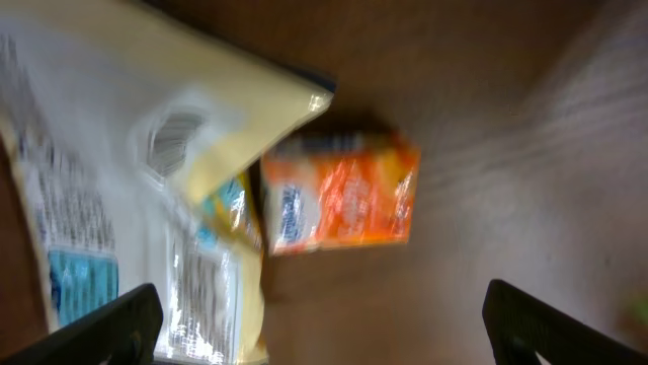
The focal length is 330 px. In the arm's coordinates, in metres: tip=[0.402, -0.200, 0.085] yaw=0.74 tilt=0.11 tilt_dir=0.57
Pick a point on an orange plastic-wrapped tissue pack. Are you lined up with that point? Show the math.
Orange plastic-wrapped tissue pack: pixel (340, 177)
Spot straight below the gripper: (307, 194)
Offset right in the image ~ 0.015 m
Offset up in the image ~ 0.006 m
Image right, in the arm's axes = (cos(yaw), sin(yaw)) = (cos(0.74), sin(0.74)) = (0.738, 0.674)
Image up, in the arm's axes = (-sin(yaw), cos(yaw)) = (-0.674, 0.738)
Move = offset right * image right + offset up * image up = 0.015 * (0.738, 0.674) + 0.006 * (-0.674, 0.738) = (0.007, 0.015) m
New position = tip + move = (0.402, -0.200) + (0.007, 0.015) = (0.409, -0.185) m
Length of the move = sqrt(0.007**2 + 0.015**2) = 0.017 m
Lined up (within 0.02 m)? 0.017 < 0.02, so yes
